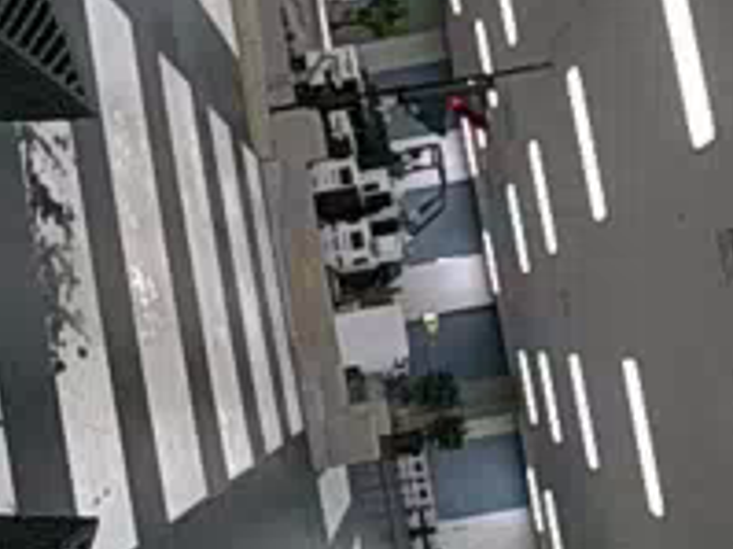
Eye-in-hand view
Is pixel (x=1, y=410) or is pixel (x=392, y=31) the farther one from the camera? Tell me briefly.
Pixel (x=392, y=31).
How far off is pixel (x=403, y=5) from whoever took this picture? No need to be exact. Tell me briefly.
The camera is 13.6 metres from pixel (x=403, y=5).
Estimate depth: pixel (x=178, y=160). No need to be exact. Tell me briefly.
Close to 4.2 metres.
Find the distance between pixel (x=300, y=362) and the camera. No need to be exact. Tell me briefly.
It's about 6.8 metres away.
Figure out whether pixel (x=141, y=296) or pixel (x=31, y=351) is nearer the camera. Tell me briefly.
Pixel (x=31, y=351) is closer to the camera.
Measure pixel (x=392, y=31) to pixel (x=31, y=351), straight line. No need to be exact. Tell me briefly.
Roughly 12.3 metres in a straight line.
